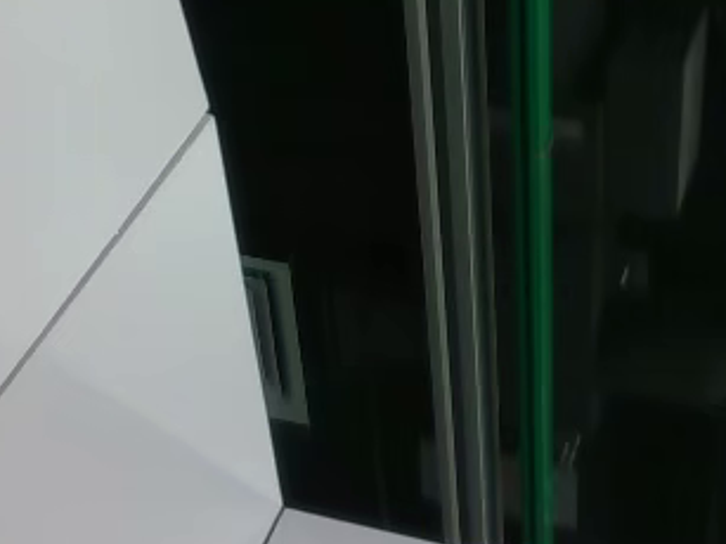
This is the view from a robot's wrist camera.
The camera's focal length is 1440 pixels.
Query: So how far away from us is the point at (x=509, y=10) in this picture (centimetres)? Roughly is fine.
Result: Its depth is about 245 cm.
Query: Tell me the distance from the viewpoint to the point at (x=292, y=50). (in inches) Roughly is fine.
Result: Estimated at 103 in.
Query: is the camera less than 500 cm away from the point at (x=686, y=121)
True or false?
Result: True
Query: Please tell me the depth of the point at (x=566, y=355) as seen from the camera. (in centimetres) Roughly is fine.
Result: Roughly 301 cm from the viewpoint.
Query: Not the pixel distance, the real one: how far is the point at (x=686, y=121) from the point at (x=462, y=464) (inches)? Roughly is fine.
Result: Best guess: 35 in.
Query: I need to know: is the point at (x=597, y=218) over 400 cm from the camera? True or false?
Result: False
